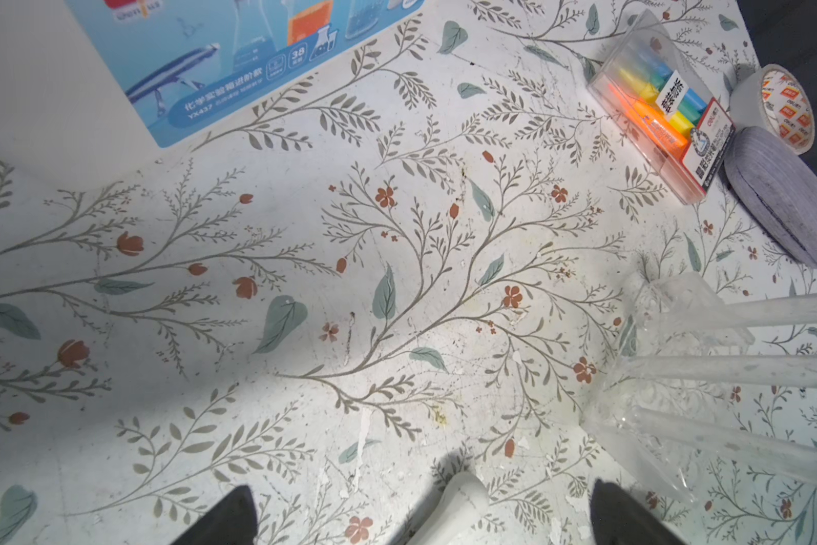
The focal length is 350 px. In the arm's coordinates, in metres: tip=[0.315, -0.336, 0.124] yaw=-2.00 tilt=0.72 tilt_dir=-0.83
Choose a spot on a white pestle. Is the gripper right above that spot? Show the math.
White pestle: pixel (438, 526)
Going straight down, the gripper lands at: (357, 440)
Error right in the image: about 0.043 m
Error up in the image: about -0.043 m
Image right, in the arm's axes = (cos(yaw), sin(yaw)) = (cos(-2.00), sin(-2.00)) = (-0.416, -0.909)
Image up, in the arm's axes = (-sin(yaw), cos(yaw)) = (0.909, -0.416)
Move = error right * image right + error up * image up = 0.043 * (-0.416, -0.909) + (-0.043) * (0.909, -0.416) = (-0.057, -0.021) m
Target = tip + move = (0.315, -0.336) + (-0.057, -0.021) = (0.258, -0.357) m
Distance to move = sqrt((-0.057)^2 + (-0.021)^2) = 0.061 m
Lined up (within 0.02 m)? 0.061 >= 0.02, so no
